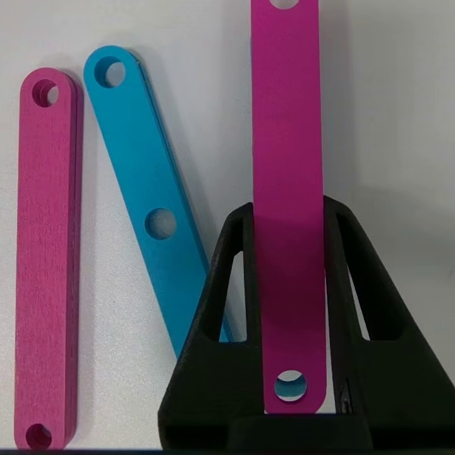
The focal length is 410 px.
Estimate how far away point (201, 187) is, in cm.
13.5
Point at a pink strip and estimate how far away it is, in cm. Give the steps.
Pixel: (45, 253)
Edge pixels: (16, 258), (79, 259)
Apparent size = √((79 - 16)² + (259 - 258)²) = 63 px
Actual size ≈ 2.0 cm
Distance from the camera = focal length · actual size / apparent size = 410 · 2.0 / 63 = 13.0 cm
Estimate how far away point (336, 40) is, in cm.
13.1
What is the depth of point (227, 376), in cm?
7.9
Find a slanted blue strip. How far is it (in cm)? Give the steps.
Pixel: (144, 183)
Edge pixels: (126, 207), (183, 188)
Apparent size = √((183 - 126)² + (207 - 188)²) = 60 px
Actual size ≈ 1.9 cm
Distance from the camera = focal length · actual size / apparent size = 410 · 1.9 / 60 = 13.0 cm
